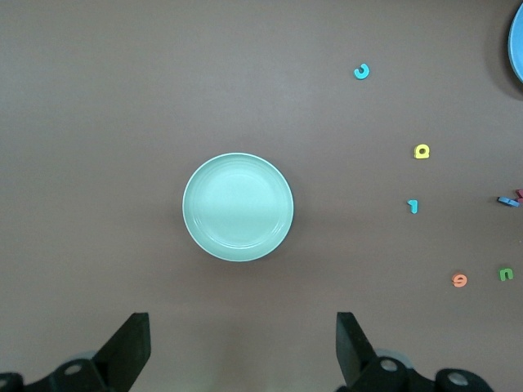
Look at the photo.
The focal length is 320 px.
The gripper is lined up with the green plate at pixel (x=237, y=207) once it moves 3.8 cm to the left and 1.2 cm up.
